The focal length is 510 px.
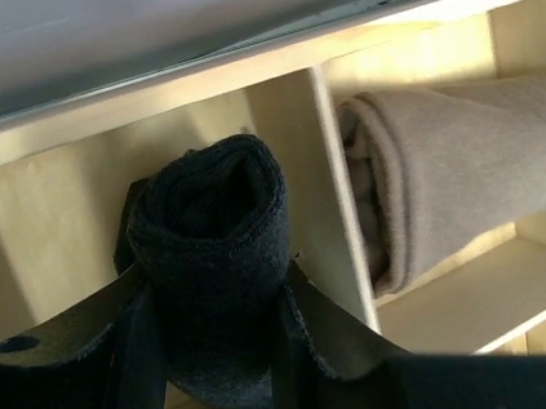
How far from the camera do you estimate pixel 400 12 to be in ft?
0.43

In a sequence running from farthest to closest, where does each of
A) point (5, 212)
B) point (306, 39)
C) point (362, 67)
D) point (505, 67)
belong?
point (505, 67)
point (362, 67)
point (5, 212)
point (306, 39)

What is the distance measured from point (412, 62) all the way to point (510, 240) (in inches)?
3.76

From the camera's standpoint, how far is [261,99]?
157mm

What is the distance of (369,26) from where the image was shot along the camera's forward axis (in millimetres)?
126

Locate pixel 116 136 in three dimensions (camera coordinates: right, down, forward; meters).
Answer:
(-0.048, -0.021, 0.151)

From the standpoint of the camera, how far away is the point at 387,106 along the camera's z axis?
0.15 m

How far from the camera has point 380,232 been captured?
0.530 ft

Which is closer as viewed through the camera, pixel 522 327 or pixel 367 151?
pixel 367 151

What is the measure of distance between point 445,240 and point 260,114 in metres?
0.07

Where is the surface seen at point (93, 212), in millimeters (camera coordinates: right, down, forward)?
(-55, 2, 153)

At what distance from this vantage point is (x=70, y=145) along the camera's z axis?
0.478ft

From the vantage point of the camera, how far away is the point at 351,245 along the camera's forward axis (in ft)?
0.47

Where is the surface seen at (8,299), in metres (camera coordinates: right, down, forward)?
(-0.080, 0.029, 0.148)

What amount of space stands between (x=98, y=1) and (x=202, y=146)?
2.08 inches

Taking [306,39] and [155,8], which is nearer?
[306,39]

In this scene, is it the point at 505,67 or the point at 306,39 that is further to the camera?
the point at 505,67

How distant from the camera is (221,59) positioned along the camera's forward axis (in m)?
0.12

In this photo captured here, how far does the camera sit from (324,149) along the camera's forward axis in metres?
0.14

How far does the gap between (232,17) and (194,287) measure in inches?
3.88

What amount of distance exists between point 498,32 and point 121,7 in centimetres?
14.6

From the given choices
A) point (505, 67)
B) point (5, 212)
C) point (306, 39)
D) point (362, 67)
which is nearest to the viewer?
point (306, 39)

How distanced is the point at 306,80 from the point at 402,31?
0.03 meters
